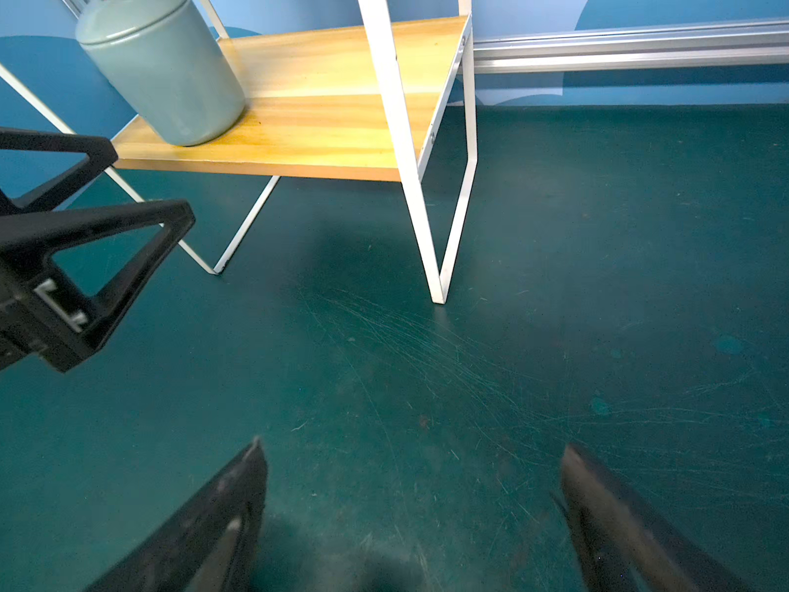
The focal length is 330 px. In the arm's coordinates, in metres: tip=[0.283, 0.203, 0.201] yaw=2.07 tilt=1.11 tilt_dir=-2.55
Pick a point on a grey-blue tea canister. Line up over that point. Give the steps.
Grey-blue tea canister: at (149, 44)
Where the gripper would land: (452, 519)
Offset right in the picture ≈ -0.165 m
Offset up in the picture ≈ 0.226 m
Picture right, in the arm's axes = (cos(yaw), sin(yaw)) = (cos(2.07), sin(2.07)) = (-0.479, 0.878)
Picture up, in the arm's axes = (-sin(yaw), cos(yaw)) = (-0.878, -0.479)
Move = offset right · picture right + offset up · picture up = -0.165 · (-0.479, 0.878) + 0.226 · (-0.878, -0.479) = (-0.119, -0.253) m
Goal = tip + move = (0.283, 0.203) + (-0.119, -0.253) = (0.164, -0.050) m
Length of the move = √((-0.119)² + (-0.253)²) = 0.280 m
Already lined up (within 0.02 m)? 0.280 ≥ 0.02, so no
